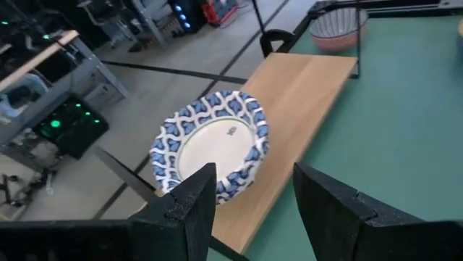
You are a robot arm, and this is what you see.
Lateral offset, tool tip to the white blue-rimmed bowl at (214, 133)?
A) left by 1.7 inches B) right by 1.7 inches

A

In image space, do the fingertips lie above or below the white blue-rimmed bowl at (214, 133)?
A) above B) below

B

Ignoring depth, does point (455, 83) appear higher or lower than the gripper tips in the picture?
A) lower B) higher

B

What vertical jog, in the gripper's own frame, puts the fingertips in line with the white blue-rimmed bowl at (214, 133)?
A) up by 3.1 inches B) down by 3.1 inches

B

